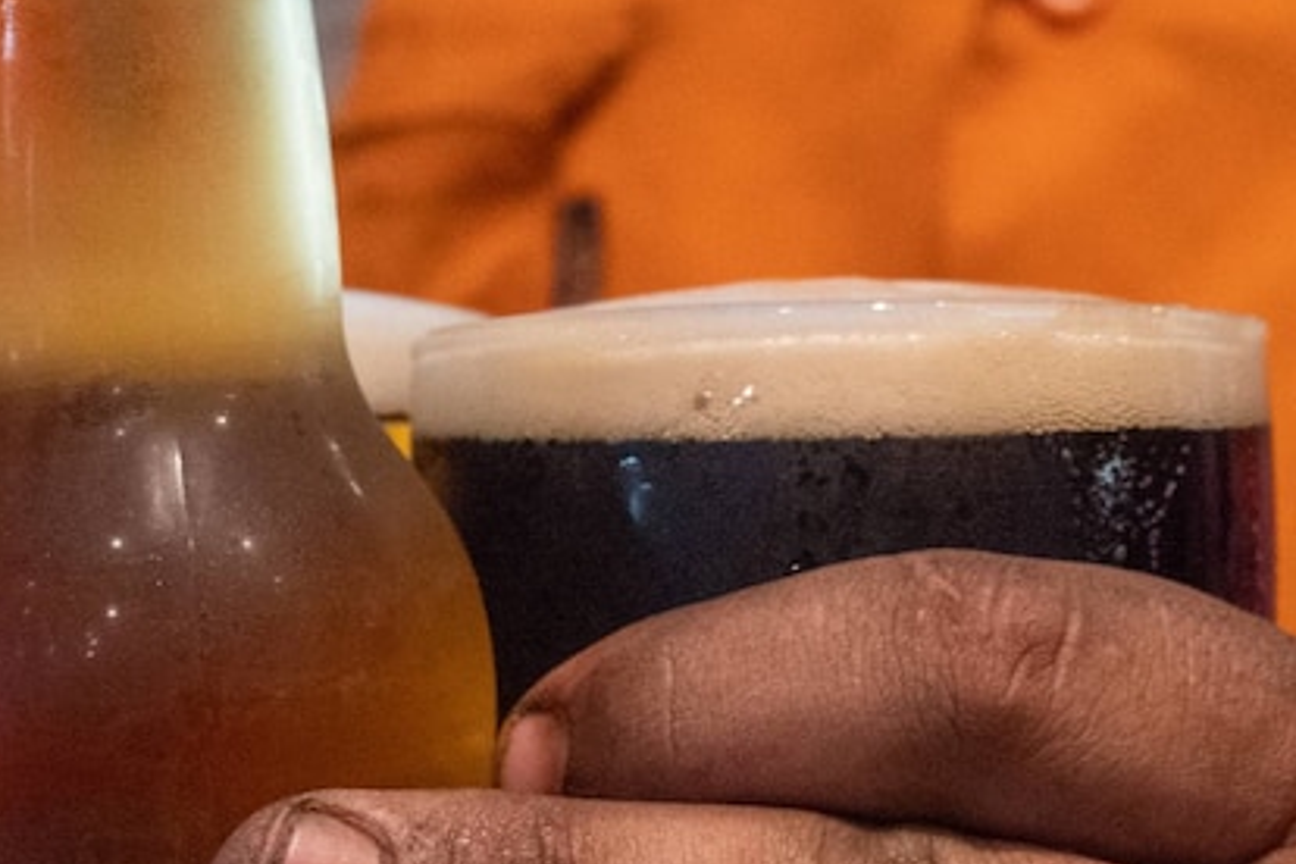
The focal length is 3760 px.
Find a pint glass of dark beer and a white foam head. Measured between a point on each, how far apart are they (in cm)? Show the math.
Pint glass of dark beer: pixel (834, 446), depth ~ 36.7 cm
White foam head: pixel (840, 367), depth ~ 36.7 cm
Gap in the image plane ~ 0.8 cm
Depth gap = 36.7 - 36.7 = 0.0 cm
Distance = sqrt(gap in the image plane**2 + depth gap**2) = sqrt(0.8**2 + 0.0**2) = 0.8 cm
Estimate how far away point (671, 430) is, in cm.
37.0
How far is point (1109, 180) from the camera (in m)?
0.541
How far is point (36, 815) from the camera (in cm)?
34.8
